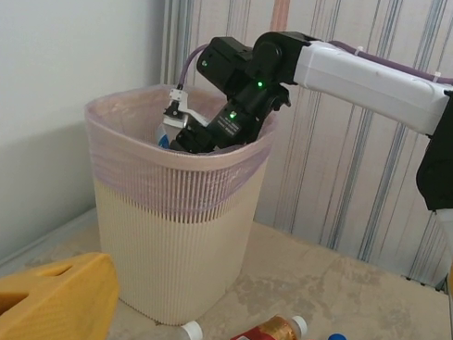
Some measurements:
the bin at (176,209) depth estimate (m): 0.47
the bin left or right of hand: left
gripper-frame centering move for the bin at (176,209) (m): left: 0.13, down: 0.22
